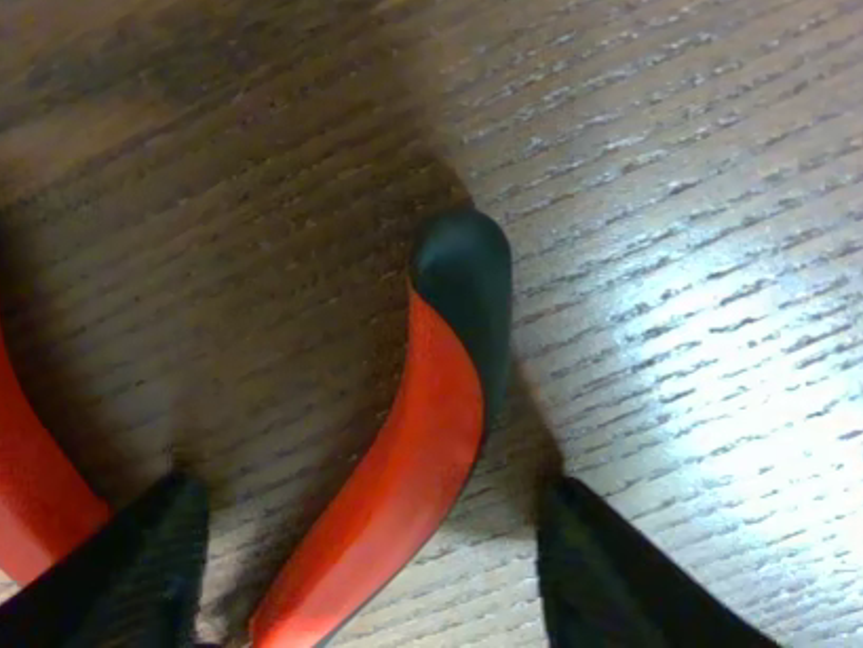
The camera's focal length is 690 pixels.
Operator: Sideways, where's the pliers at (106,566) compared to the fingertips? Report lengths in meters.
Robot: left 0.025 metres
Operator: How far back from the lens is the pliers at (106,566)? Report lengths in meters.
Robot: 0.066 metres
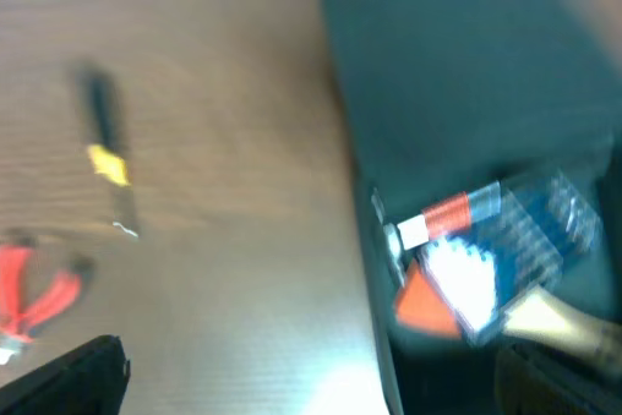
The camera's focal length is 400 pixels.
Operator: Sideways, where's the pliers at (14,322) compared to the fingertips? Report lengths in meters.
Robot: left 0.257 metres
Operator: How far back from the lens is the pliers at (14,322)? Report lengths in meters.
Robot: 0.339 metres
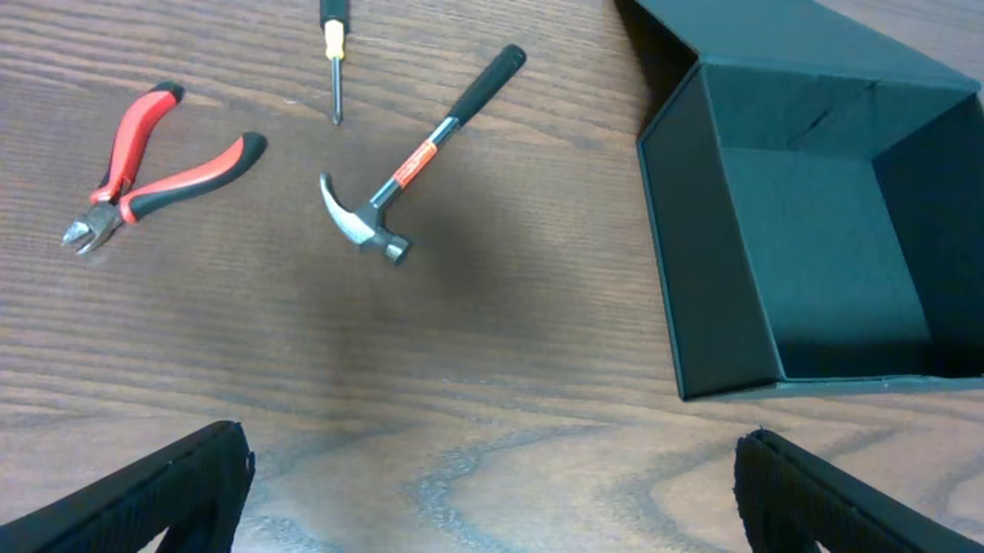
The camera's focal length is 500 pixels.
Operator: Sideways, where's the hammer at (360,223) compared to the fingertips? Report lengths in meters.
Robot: left 0.075 metres
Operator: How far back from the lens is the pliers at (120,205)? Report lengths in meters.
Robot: 0.258 metres
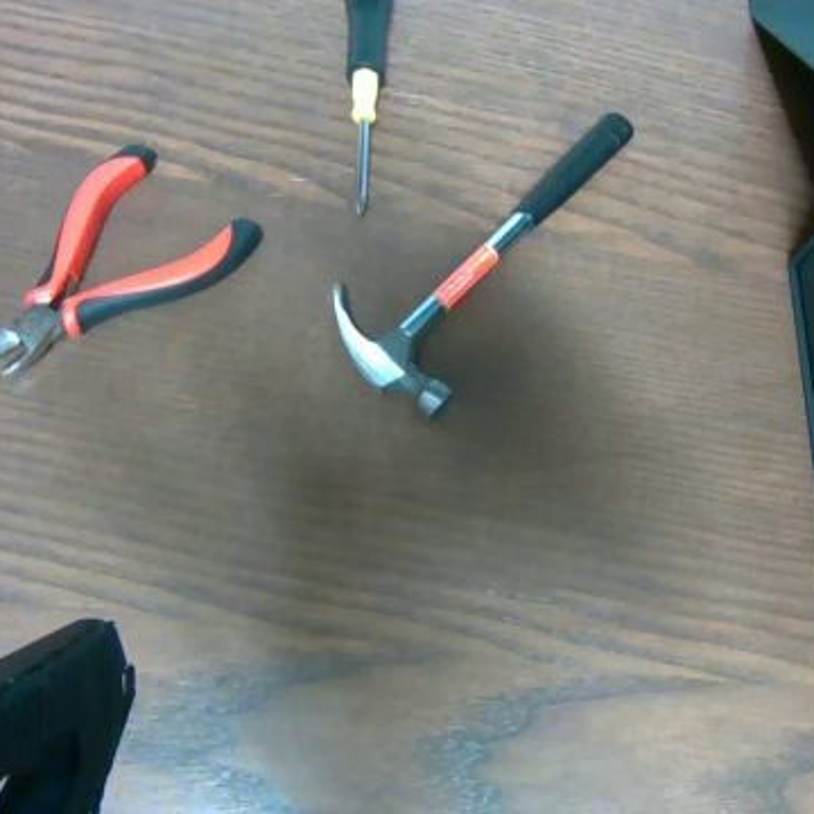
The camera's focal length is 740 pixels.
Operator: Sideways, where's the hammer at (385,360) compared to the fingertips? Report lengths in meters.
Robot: left 0.040 metres
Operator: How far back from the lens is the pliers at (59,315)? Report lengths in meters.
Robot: 0.277 metres
